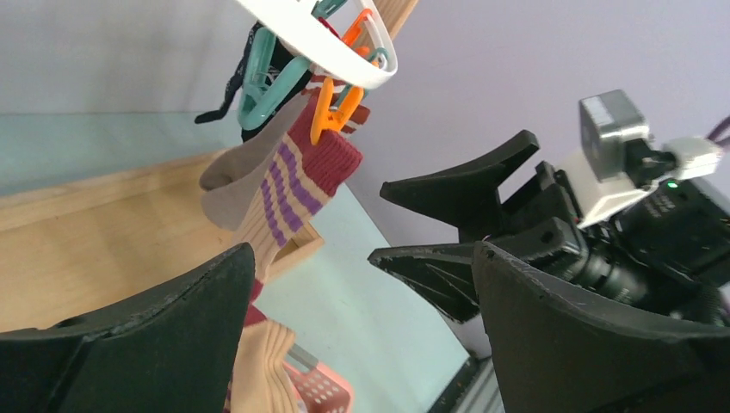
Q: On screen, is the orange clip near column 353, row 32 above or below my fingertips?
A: Above.
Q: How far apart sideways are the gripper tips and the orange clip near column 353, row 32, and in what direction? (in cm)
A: left by 1.1
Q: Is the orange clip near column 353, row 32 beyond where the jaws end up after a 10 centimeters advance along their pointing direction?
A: Yes.
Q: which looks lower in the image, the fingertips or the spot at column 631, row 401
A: The spot at column 631, row 401.
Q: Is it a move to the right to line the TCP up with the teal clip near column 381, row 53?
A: Yes.
